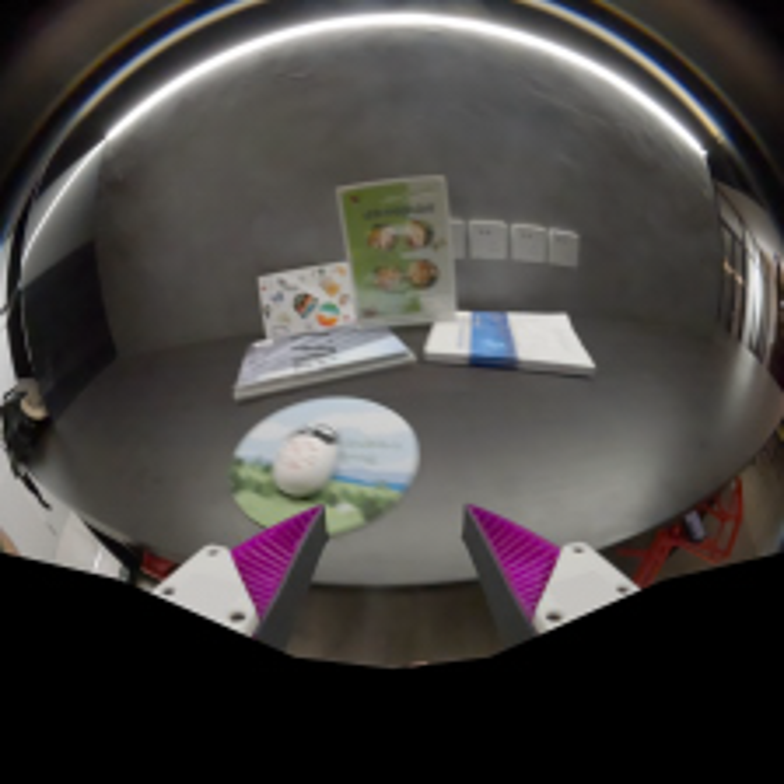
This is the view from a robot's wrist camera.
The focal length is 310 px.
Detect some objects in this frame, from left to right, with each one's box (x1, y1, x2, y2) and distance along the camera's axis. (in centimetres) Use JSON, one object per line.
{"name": "round mouse pad", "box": [231, 399, 420, 536], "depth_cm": 32.6}
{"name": "white book", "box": [234, 329, 416, 399], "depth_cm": 53.3}
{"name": "white patterned card", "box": [259, 262, 357, 340], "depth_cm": 65.9}
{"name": "white computer mouse", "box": [273, 424, 340, 497], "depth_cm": 28.3}
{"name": "white book", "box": [424, 312, 595, 374], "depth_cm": 54.6}
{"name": "white wall socket", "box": [452, 217, 469, 259], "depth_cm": 62.5}
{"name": "white wall socket", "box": [469, 220, 508, 259], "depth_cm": 61.4}
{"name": "white wall socket", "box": [511, 224, 550, 262], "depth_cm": 61.3}
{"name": "white wall socket", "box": [550, 228, 581, 266], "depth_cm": 60.7}

